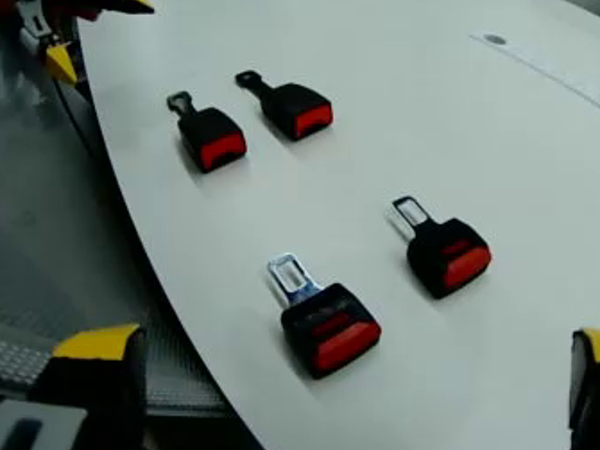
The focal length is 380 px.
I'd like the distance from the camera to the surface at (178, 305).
23.9 cm
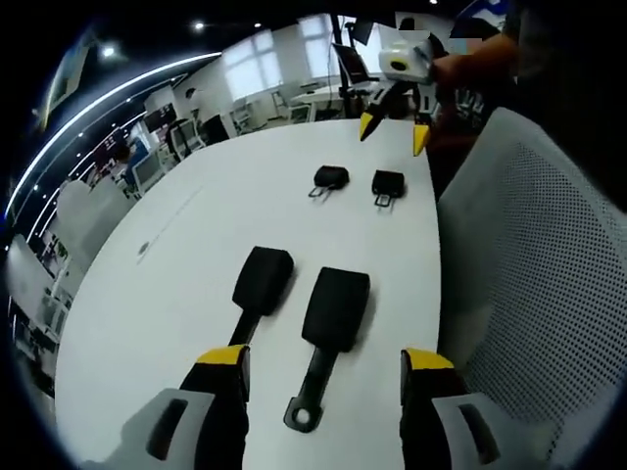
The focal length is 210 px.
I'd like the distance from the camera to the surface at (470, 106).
58.8 cm
